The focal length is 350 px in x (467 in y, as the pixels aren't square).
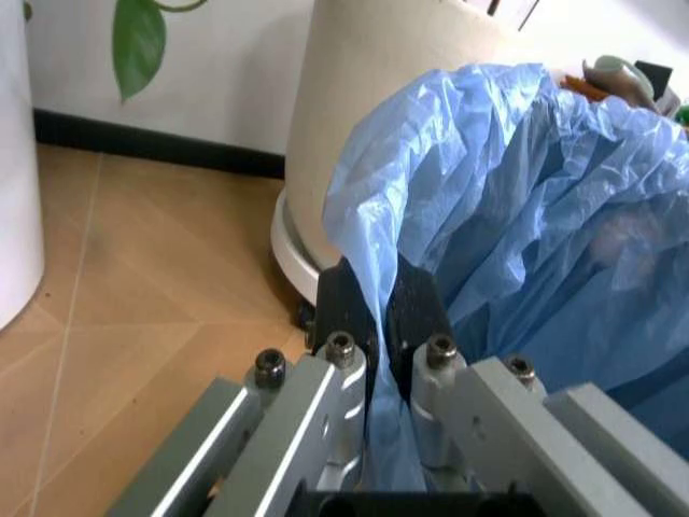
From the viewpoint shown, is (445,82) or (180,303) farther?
(180,303)

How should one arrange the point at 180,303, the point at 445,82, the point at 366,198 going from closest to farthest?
the point at 366,198
the point at 445,82
the point at 180,303

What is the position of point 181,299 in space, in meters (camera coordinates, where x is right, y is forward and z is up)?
(-0.305, 0.662, -0.057)

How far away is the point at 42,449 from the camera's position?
443mm

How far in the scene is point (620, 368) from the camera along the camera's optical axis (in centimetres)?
18.8

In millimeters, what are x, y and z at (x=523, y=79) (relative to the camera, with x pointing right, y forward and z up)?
(85, 164, 64)

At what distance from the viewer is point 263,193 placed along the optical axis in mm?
984

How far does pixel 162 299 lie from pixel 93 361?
13.7 cm

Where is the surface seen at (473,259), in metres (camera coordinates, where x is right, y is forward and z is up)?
(0.074, 0.198, 0.000)

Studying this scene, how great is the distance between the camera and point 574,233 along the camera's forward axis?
0.612ft

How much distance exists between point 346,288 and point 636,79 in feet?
4.638

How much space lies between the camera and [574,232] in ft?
0.612

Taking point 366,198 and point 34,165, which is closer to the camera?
point 366,198

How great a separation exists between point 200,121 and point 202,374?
53.9 centimetres

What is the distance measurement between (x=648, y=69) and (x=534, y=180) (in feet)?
4.550

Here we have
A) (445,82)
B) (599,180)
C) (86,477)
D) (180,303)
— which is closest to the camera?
(445,82)

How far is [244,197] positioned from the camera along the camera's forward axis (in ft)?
3.093

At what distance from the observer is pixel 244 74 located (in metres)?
0.892

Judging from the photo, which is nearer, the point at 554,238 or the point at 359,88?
the point at 554,238

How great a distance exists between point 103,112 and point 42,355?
0.494 m

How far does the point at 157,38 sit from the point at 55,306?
39.3cm

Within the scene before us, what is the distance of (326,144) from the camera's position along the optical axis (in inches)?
22.81

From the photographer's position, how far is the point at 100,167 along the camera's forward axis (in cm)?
81.2
